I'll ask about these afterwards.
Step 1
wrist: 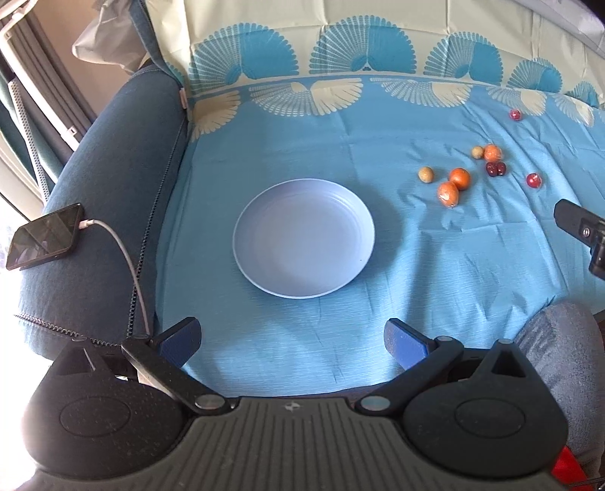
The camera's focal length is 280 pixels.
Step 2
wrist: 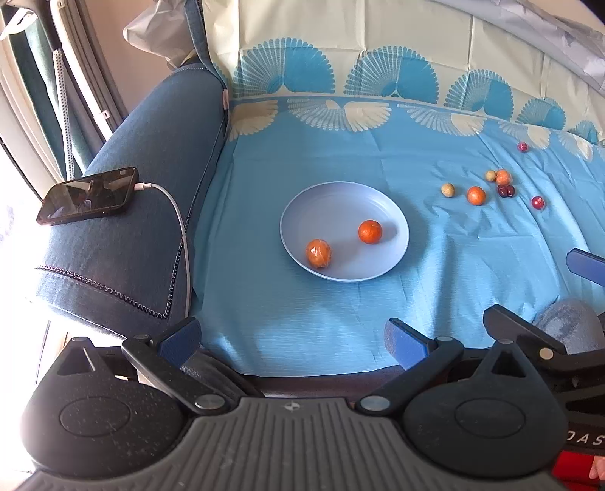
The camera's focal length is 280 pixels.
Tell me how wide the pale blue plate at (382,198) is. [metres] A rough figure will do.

Roughly 0.20 m

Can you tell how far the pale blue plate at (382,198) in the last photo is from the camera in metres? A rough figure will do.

Roughly 0.45 m

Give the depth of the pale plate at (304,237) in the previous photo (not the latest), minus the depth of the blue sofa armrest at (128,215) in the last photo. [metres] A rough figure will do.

0.10 m

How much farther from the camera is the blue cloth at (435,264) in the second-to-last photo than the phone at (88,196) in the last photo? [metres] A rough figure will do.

0.06 m

